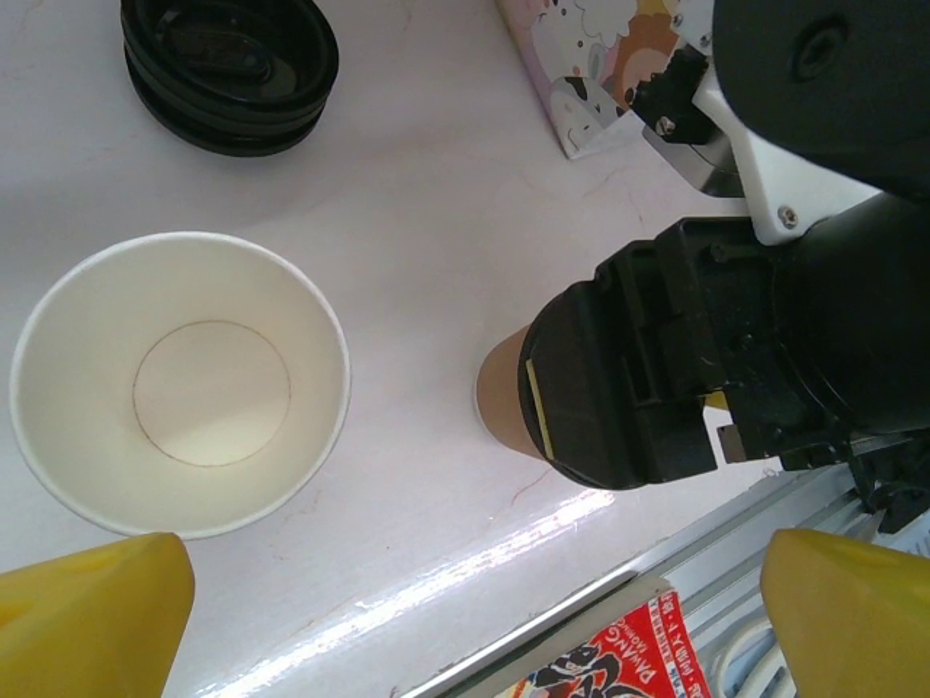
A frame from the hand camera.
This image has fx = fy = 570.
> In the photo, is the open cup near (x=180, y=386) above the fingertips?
Yes.
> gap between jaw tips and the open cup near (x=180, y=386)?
7.5 in.
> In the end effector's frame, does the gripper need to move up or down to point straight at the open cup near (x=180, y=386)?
Down.
